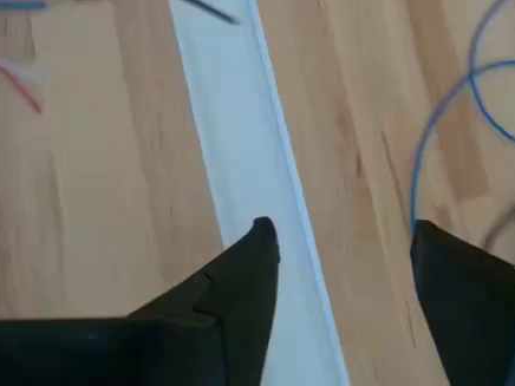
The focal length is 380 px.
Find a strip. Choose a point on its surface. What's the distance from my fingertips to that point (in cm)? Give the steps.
Where the fingertips would meet: at (349, 239), depth ≈ 10.9 cm
Strip: at (233, 138), depth ≈ 22.8 cm
Forward = object depth − fingertip depth = 22.8 − 10.9 = 11.9 cm
Right of the fingertips ≈ -5.8 cm
Down from the fingertips ≈ -4.0 cm
Straight-line distance = √(forward² + right² + down²) = √(11.9² + (-5.8)² + (-4.0)²) = 13.8 cm
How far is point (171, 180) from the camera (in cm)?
21.8
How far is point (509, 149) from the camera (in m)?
0.272
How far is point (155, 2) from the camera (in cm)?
22.7
